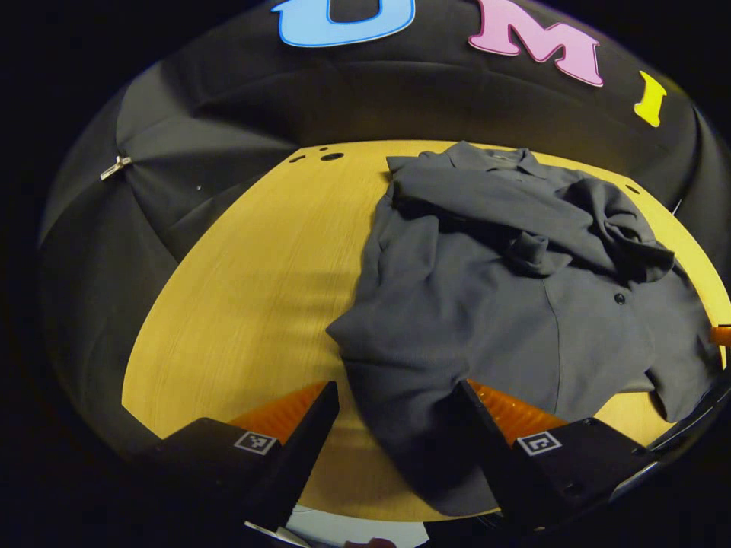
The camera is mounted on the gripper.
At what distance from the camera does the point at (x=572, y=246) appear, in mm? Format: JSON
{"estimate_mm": 172}
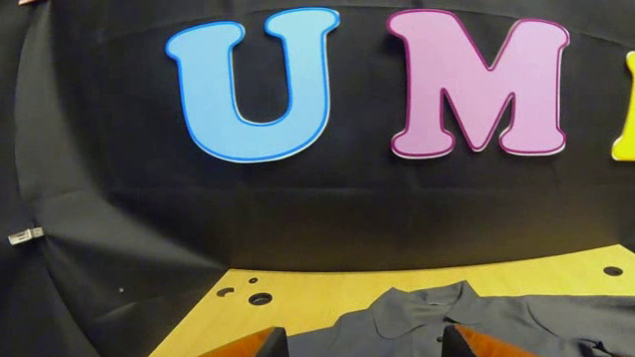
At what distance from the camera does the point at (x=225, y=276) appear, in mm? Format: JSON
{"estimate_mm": 763}
